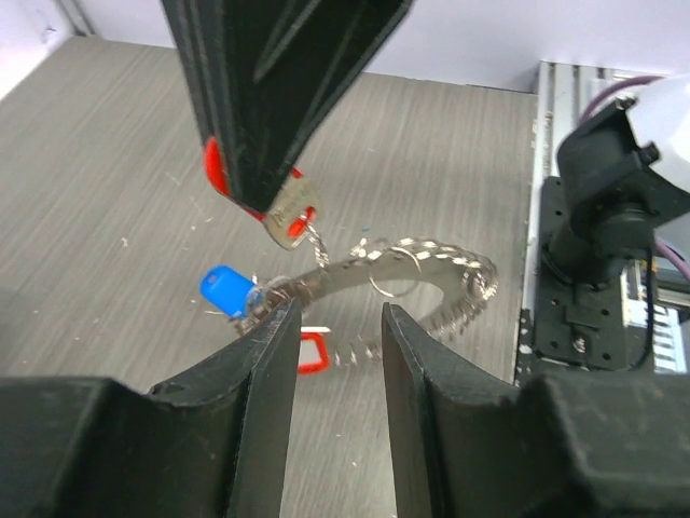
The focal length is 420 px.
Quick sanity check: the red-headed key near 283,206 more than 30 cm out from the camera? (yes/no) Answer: no
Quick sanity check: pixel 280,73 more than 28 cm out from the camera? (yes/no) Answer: no
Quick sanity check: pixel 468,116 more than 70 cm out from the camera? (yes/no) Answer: no
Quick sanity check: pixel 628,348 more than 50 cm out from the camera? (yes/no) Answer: no
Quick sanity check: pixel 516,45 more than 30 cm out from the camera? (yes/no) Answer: yes
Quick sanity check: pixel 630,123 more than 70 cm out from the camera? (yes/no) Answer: no
